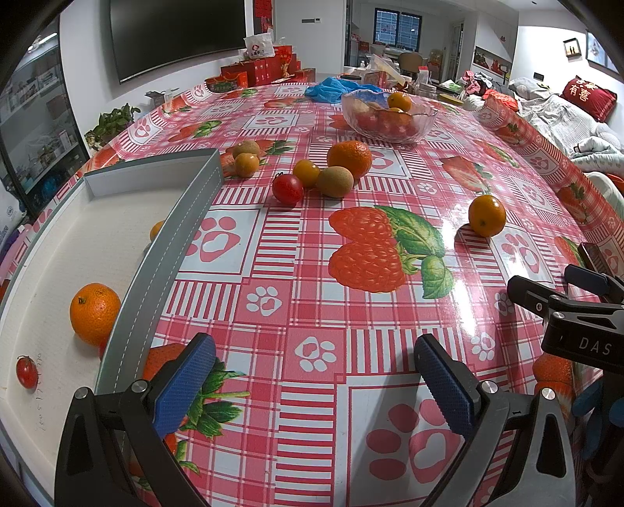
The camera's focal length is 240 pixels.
Does the surface at (141, 314) lie farther from the camera than the surface at (460, 373)? Format: JSON
=> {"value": true}
How far apart, point to point, are the surface at (110, 245) and the surface at (417, 287), in centimetres? Format: JSON
=> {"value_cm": 24.2}
How far is the surface at (313, 268) located from the surface at (141, 314), in centimetres? Format: JSON
=> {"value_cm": 10.2}
What's the camera's distance to the surface at (509, 357), in centimetres? Format: JSON
=> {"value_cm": 10.4}
